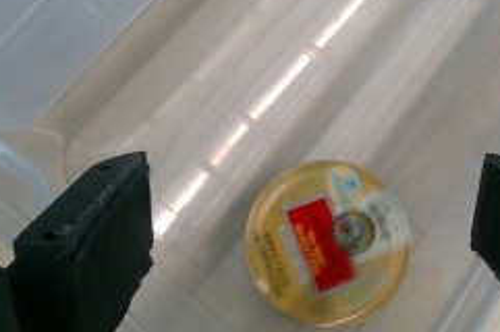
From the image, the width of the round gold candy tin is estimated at 75 millimeters.
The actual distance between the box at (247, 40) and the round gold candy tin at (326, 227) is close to 114 millimeters.
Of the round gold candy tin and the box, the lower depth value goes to the round gold candy tin.
